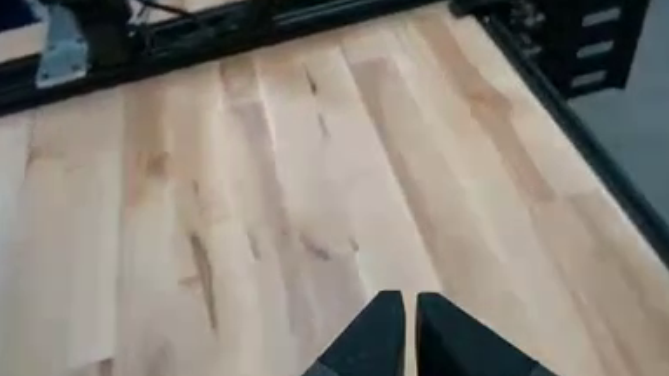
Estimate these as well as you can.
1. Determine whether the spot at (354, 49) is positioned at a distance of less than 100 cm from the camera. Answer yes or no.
Yes.
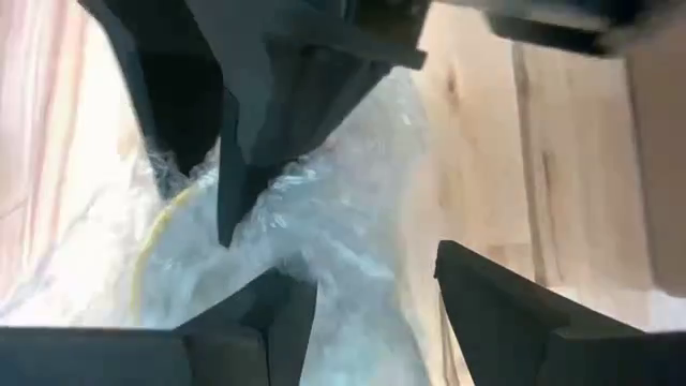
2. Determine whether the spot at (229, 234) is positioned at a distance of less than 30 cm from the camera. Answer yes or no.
Yes.
